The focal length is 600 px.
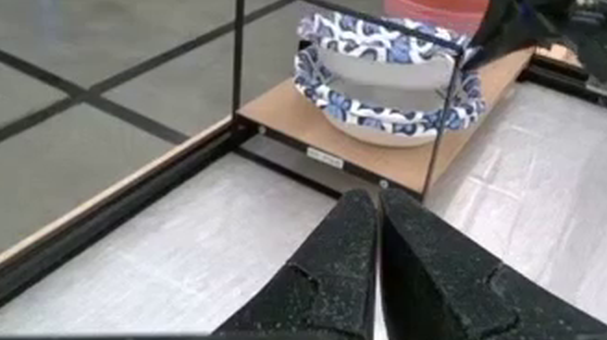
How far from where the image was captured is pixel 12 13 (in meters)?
2.677

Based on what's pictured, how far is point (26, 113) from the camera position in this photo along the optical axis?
204.5 cm

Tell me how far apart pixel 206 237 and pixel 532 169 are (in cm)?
36.0

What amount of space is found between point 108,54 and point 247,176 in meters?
2.080

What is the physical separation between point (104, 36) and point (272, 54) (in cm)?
73.5

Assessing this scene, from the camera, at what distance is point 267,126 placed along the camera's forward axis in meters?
0.574

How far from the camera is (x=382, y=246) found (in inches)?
3.49

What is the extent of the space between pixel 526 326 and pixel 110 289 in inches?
16.87

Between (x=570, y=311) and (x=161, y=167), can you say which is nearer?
(x=570, y=311)

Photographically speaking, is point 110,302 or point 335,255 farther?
point 110,302

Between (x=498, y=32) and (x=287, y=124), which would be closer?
(x=498, y=32)

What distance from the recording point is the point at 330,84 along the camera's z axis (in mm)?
531

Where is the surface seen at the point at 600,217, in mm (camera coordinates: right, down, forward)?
(293, 46, 587)

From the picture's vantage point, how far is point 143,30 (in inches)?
105.18

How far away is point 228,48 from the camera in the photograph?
2602 mm

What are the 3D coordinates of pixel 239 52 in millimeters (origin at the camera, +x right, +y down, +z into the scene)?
(-60, -111, 559)

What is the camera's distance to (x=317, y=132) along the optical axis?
0.571m

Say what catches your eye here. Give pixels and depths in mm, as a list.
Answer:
- wooden shelf (435,152): 504 mm
